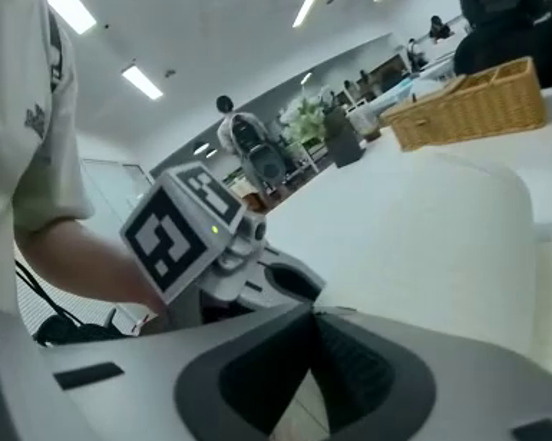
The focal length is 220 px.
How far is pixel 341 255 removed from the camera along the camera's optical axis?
11.50 inches

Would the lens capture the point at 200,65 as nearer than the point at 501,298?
No

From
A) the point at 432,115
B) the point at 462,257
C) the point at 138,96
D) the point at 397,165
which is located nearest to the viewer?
the point at 462,257

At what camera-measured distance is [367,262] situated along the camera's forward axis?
0.245 m

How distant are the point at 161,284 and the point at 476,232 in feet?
0.851

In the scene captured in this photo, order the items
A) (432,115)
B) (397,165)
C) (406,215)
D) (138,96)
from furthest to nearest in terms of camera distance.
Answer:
(138,96) → (397,165) → (432,115) → (406,215)

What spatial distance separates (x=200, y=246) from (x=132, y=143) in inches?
200.33

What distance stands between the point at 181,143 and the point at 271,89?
91.65 inches

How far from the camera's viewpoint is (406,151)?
40.7cm

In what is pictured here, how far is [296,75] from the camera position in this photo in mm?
4337

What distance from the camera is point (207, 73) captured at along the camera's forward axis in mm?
3789

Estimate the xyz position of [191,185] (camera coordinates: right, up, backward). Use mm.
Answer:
(-57, 22, -142)

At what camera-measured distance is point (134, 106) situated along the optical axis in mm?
3529

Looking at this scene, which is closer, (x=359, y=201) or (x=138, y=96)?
(x=359, y=201)

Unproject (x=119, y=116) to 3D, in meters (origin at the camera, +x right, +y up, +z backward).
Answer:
(-3.066, 1.857, -3.521)

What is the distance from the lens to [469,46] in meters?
0.251

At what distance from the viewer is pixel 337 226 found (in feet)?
1.195

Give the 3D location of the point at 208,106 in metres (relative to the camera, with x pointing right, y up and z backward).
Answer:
(-1.488, 2.342, -4.175)

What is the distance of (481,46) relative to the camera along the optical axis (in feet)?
0.787

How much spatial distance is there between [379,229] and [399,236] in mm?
44

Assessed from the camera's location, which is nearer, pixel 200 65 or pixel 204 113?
pixel 200 65

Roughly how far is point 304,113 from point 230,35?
4.586 metres

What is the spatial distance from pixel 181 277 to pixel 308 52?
5.536 m
